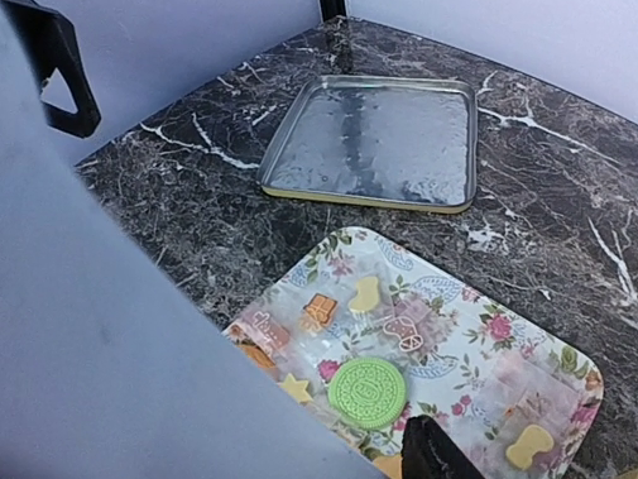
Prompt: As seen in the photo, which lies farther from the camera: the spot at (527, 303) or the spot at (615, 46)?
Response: the spot at (615, 46)

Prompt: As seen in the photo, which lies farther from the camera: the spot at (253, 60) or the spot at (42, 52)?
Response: the spot at (253, 60)

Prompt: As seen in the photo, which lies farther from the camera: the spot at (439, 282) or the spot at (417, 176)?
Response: the spot at (417, 176)

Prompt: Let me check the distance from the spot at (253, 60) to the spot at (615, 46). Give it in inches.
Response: 17.7 inches

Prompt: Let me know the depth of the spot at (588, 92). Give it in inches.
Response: 16.4 inches

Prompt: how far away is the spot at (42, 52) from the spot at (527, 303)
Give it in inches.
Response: 13.5 inches

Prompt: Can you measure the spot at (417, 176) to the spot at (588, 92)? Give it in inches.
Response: 10.6 inches

